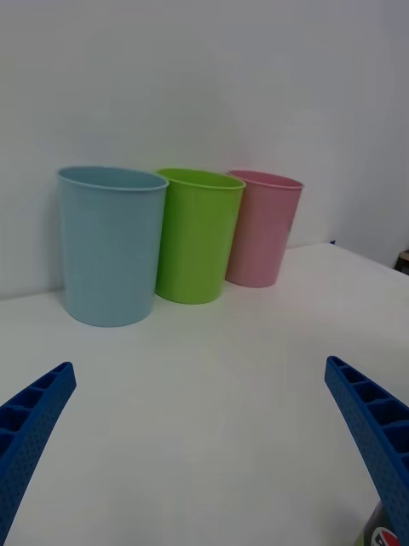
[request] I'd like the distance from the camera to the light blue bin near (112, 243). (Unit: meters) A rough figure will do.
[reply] About 0.47 m.
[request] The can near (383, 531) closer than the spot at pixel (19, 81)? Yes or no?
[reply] Yes.
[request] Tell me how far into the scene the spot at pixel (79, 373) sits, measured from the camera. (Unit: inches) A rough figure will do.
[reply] About 17 in.
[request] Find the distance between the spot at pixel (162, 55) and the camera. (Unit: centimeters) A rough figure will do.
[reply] About 56 cm.
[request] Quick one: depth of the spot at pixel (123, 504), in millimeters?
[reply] About 299 mm.
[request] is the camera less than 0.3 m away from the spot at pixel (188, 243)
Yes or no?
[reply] No.
